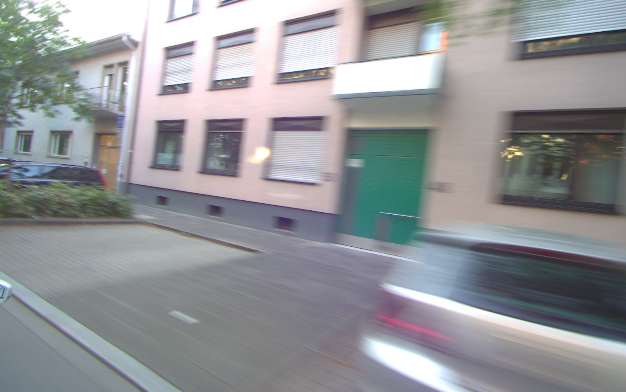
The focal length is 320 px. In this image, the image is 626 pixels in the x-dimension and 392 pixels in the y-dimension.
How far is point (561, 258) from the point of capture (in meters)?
1.77

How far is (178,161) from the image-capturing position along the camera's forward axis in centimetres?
1320

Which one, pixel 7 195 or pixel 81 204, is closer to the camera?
pixel 7 195

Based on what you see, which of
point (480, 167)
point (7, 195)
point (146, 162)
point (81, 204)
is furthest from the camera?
point (146, 162)

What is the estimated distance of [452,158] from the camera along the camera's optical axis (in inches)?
296

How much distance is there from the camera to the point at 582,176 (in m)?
6.44

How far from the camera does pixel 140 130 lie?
1431 cm

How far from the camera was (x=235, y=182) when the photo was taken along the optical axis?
11.1 m

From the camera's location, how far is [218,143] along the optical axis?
13073mm

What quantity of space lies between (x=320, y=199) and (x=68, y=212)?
6748 millimetres

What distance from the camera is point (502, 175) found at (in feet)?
23.3

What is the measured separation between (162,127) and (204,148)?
2.93 m

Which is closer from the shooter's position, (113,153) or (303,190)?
(303,190)

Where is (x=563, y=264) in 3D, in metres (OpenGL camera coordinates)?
(1.35, -0.31, -1.74)

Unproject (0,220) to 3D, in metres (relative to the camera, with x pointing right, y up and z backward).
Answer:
(-6.93, -0.34, -7.09)

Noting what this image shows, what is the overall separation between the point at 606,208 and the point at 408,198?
12.7 ft

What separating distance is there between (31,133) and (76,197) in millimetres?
17835

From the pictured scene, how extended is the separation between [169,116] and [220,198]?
4.52 meters

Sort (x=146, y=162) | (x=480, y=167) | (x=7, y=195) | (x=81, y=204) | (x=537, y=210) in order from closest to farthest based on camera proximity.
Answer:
(x=537, y=210) → (x=480, y=167) → (x=7, y=195) → (x=81, y=204) → (x=146, y=162)

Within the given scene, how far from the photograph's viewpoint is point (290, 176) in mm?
10102

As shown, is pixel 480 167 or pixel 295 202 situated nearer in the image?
pixel 480 167

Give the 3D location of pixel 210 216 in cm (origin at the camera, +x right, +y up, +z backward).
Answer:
(-383, -42, -1179)

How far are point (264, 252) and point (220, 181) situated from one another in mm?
5062
